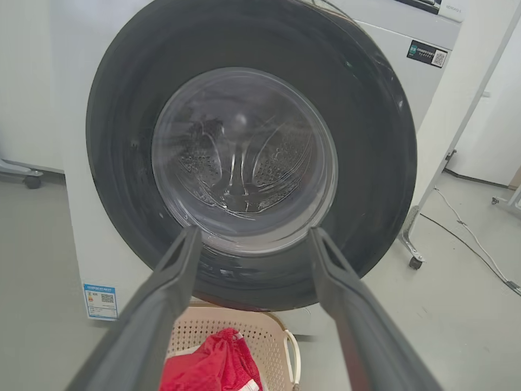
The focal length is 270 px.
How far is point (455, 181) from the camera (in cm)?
281.8
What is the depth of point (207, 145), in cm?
46.0
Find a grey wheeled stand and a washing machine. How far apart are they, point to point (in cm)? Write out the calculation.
Grey wheeled stand: pixel (418, 261), depth ≈ 110.6 cm
Washing machine: pixel (242, 105), depth ≈ 41.9 cm
Gap in the image plane ≈ 80.3 cm
Depth gap = 110.6 - 41.9 = 68.7 cm
Straight-line distance = √(gap in the image plane² + depth gap²) = √(80.3² + 68.7²) = 105.7 cm
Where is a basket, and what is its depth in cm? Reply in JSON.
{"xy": [204, 319], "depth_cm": 56.5}
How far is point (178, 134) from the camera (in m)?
0.44
